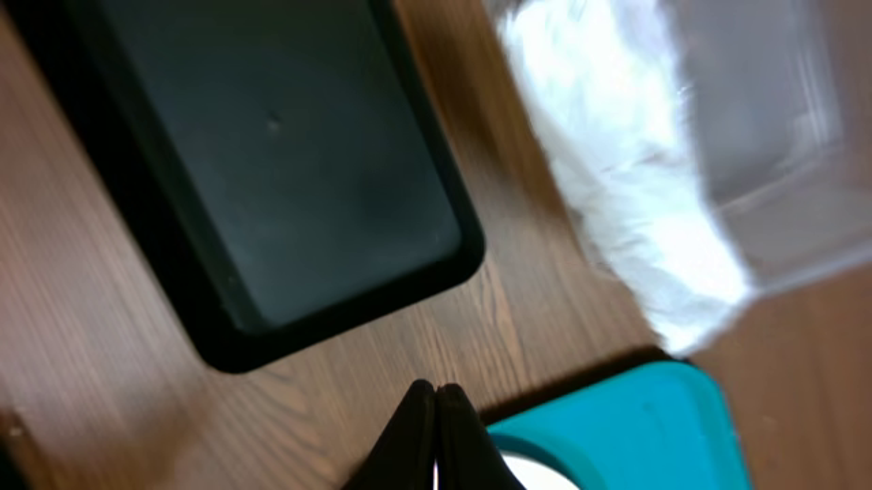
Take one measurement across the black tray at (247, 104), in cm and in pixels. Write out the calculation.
Actual span ~ 19.2 cm
Edges: (110, 192), (413, 67)
Span in pixels = sqrt((413 - 110)**2 + (192 - 67)**2) = 328 px
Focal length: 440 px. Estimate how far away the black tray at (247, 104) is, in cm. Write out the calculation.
Distance from the camera = focal length * actual span / span in pixels = 440 * 19.2 / 328 = 25.8 cm
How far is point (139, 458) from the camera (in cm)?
31.3
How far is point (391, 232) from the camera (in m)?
0.294
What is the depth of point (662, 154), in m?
0.234
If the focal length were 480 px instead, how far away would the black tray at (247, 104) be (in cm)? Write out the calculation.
Distance from the camera = focal length * actual span / span in pixels = 480 * 19.2 / 328 = 28.1 cm
